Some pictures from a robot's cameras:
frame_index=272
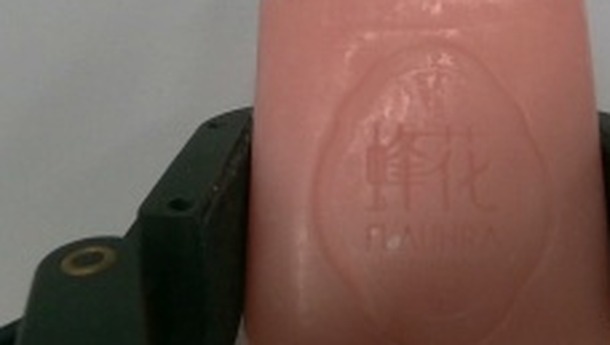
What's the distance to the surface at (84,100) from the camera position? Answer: About 11.5 cm from the camera.
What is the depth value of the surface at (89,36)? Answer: Looks like 11.8 cm.
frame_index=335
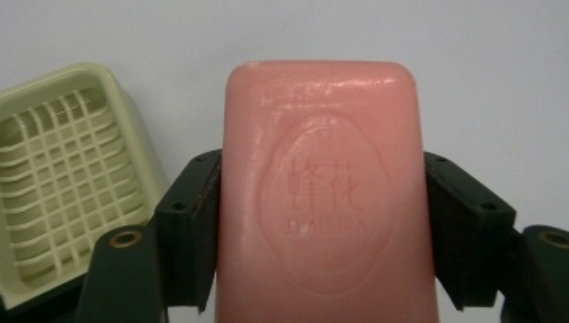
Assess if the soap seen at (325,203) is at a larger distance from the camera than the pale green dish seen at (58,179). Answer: Nope
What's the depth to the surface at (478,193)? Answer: Roughly 7.4 cm from the viewpoint.
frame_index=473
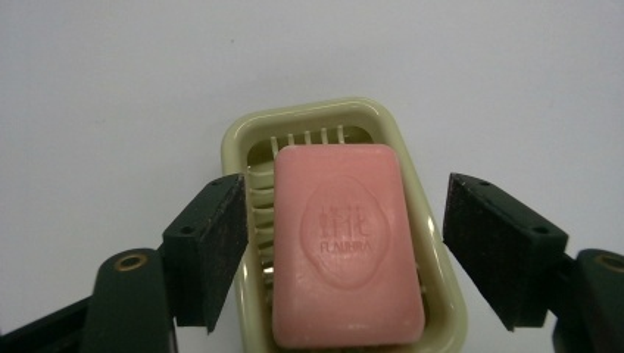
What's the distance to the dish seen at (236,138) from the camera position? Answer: About 14.7 cm from the camera.
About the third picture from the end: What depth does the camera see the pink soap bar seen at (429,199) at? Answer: About 7.6 cm from the camera.
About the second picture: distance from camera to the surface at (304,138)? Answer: The depth is 8.0 cm.
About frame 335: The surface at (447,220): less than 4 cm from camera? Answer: Nope
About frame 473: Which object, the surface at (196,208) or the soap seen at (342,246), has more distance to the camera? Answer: My answer is the soap seen at (342,246).
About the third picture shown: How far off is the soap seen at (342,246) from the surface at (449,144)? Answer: roughly 10.9 cm
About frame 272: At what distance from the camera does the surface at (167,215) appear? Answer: Close to 6.9 cm.
